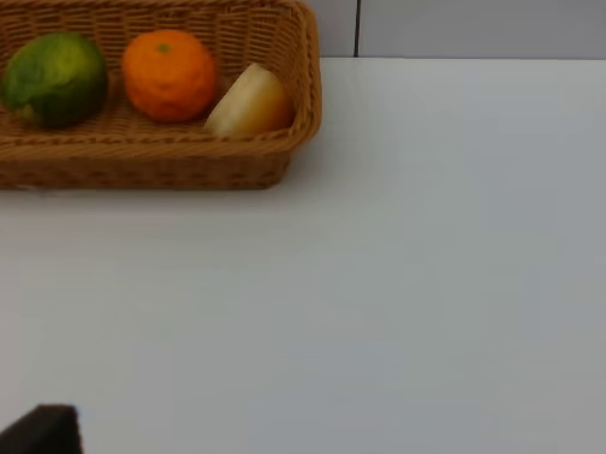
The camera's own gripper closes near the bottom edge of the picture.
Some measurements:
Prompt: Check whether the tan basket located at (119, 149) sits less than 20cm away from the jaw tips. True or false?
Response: false

